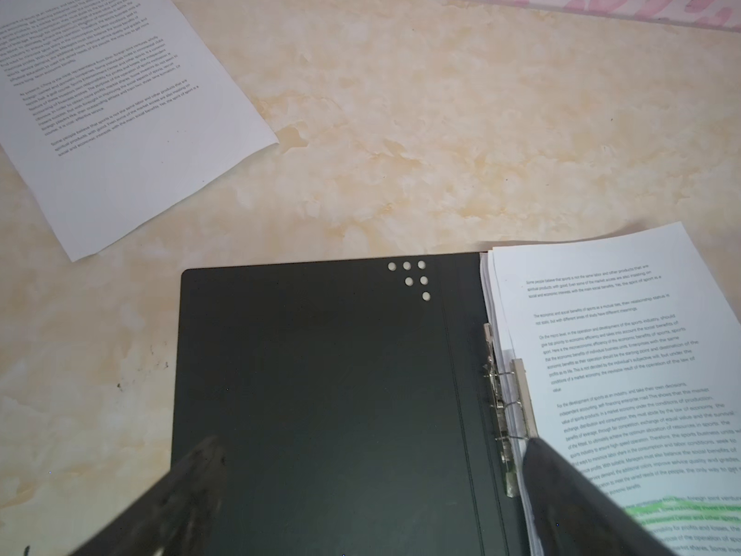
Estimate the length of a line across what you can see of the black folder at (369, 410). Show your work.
Actual size ≈ 26.1 cm
Opposite edges: (173, 420), (491, 404)
Apparent size = √((491 - 173)² + (420 - 404)²) = 318 px
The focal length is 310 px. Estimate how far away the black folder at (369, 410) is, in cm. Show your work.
Depth = focal length · actual size / apparent size = 310 · 26.1 / 318 = 25.4 cm
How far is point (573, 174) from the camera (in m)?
0.360
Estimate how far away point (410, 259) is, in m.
0.304
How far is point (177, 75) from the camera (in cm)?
32.9
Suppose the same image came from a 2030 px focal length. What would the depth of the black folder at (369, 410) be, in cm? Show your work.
Depth = focal length · actual size / apparent size = 2030 · 26.1 / 318 = 166.6 cm
